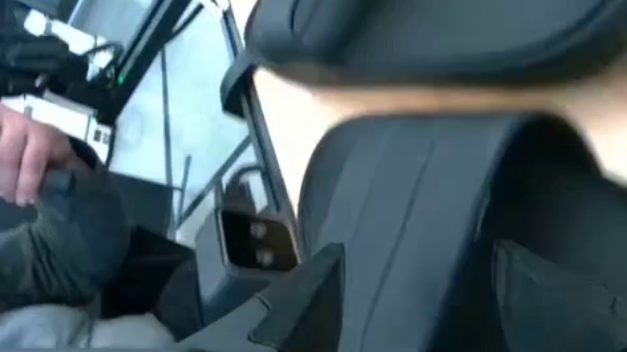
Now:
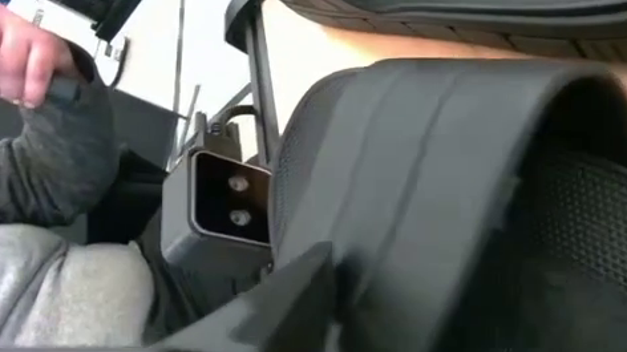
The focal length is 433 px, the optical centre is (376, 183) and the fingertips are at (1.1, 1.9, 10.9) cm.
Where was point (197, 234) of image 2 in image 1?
[230, 275]
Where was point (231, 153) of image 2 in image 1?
[246, 207]
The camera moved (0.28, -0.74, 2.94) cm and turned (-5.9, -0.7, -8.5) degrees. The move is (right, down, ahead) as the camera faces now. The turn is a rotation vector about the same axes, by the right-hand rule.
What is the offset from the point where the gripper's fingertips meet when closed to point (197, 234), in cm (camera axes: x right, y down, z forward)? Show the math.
Match in image 1: (230, 275)
Lens distortion: small
With the camera's turn undone = (230, 275) rotated by (5.9, 0.7, 8.5) degrees = (229, 207)
Parallax in x = 229 − 197 = 32 px
Pixels from centre = 229 − 376 = -147 px
Depth = (focal length × move right − pixels from centre × move ahead) ÷ parallax = (433 × 0.28 − (-147) × 2.94) ÷ 32 = (121.24 − (-432.18)) ÷ 32 = 553.42 ÷ 32 = 17.3 cm
Right of the camera = (x − centre x) × depth ÷ focal length = (197 − 376) × 17.3 ÷ 433 = -7.2 cm
Down from the camera = (y − centre y) × depth ÷ focal length = (234 − 183) × 17.3 ÷ 433 = 2.0 cm
From the fingertips = (right, down, depth) − fingertips = (-7.2, 2.0, 17.3) − (1.1, 1.9, 10.9) = (-8.3, 0.1, 6.4) cm
Between the fingers? no
